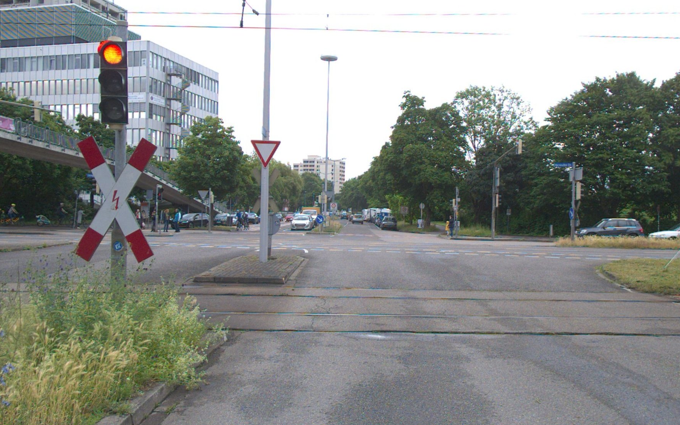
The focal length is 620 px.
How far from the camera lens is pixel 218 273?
1433cm

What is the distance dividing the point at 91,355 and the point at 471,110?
63826mm

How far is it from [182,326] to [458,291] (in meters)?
7.59

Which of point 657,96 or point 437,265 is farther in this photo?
point 657,96

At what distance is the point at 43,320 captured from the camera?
16.7ft

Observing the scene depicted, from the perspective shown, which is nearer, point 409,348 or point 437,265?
point 409,348

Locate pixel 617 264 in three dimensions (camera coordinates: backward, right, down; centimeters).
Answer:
(-1748, 785, 142)

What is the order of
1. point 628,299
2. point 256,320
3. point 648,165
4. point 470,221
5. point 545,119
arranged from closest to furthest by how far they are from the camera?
point 256,320 < point 628,299 < point 648,165 < point 545,119 < point 470,221

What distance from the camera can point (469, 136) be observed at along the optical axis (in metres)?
66.2

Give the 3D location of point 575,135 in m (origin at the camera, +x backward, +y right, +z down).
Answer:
(-55.44, 21.13, -6.58)

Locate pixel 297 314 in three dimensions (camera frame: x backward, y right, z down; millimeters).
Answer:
(-9585, -654, 1496)

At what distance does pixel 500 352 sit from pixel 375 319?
2.51 metres

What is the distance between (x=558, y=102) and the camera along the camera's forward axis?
186ft

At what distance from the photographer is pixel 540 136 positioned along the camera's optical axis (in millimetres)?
57484

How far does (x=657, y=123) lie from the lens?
2050 inches

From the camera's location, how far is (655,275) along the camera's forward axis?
1534 cm

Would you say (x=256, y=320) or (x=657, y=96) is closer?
(x=256, y=320)

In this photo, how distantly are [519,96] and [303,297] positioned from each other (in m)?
60.3

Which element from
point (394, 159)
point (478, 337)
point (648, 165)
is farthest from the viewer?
point (394, 159)

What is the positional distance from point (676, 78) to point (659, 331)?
175 feet

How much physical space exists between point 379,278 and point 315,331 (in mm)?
6437

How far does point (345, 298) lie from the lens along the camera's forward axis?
37.3 ft

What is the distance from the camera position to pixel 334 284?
1359 centimetres
